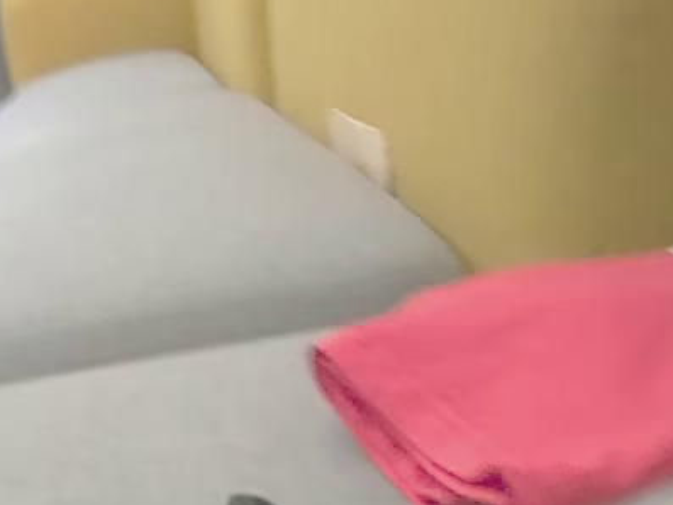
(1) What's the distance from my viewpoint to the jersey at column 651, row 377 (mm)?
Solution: Around 270 millimetres.
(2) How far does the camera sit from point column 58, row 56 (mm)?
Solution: The camera is 2781 millimetres from point column 58, row 56.
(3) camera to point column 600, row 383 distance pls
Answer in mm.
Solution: 276 millimetres.
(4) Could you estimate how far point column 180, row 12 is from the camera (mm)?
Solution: I'd estimate 2793 millimetres.
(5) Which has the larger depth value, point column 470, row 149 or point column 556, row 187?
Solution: Point column 470, row 149 is the farther one.
